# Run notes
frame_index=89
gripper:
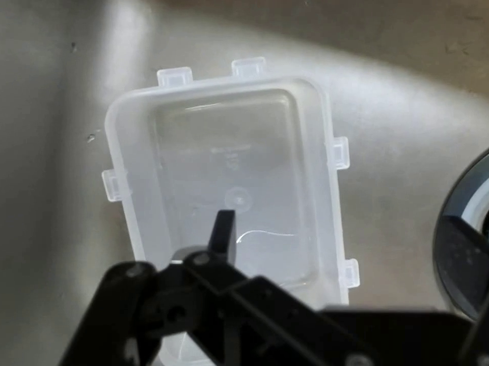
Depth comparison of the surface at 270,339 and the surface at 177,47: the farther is the surface at 177,47.
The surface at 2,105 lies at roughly 19.7 centimeters from the camera.
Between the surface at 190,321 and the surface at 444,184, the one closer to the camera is the surface at 190,321.
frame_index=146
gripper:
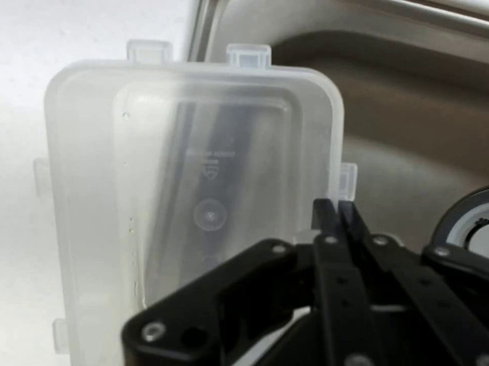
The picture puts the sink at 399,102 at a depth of 45.0 centimeters.
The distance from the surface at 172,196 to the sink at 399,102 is 33.3 centimeters.
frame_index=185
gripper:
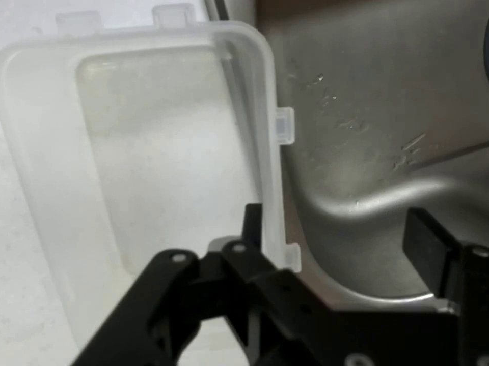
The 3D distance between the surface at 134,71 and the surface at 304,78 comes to 24.5 centimeters.
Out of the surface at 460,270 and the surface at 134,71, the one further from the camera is the surface at 134,71.
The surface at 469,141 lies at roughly 48.7 centimeters from the camera.
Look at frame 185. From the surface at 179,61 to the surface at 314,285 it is 22.5 centimeters.
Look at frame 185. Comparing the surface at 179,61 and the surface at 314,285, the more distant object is the surface at 314,285.
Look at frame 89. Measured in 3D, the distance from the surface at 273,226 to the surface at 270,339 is 21.7 centimeters.
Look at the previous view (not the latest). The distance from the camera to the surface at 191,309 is 9.3 centimeters.
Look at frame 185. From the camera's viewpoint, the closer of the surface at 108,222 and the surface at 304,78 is the surface at 108,222.
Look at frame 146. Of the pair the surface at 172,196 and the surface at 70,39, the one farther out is the surface at 70,39.
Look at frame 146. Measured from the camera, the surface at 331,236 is 12.8 centimeters away.
